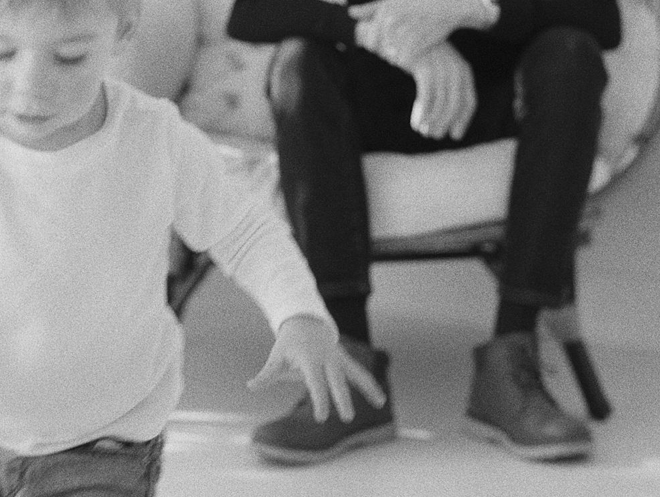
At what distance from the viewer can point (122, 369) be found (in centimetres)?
137

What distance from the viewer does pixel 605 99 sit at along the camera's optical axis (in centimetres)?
256

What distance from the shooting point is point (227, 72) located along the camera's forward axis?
2.74 meters

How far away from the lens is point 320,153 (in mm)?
2348

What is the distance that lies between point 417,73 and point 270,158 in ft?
0.86

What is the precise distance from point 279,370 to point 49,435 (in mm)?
180

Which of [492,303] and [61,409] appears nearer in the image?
[61,409]

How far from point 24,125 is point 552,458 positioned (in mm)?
1199

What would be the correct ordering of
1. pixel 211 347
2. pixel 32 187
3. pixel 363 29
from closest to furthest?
pixel 32 187 < pixel 363 29 < pixel 211 347

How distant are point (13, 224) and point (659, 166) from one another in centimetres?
187

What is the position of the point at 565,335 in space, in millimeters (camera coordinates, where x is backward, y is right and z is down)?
(-2517, 321, 119)

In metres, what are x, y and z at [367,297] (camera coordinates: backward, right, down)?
(-2.42, 0.05, 0.07)

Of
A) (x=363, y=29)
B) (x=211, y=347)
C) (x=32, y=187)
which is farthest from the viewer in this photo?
(x=211, y=347)

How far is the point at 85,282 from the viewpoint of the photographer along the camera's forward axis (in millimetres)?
1349

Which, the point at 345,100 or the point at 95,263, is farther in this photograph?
the point at 345,100

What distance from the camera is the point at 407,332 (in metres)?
3.10

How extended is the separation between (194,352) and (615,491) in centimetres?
91

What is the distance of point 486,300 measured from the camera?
3.15 m

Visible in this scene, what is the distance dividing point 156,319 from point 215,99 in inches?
53.1

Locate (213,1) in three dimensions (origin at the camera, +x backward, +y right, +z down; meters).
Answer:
(-2.83, -0.18, -0.38)

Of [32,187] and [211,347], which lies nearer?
[32,187]

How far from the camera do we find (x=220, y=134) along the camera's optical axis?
263cm

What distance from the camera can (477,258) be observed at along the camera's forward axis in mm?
2551
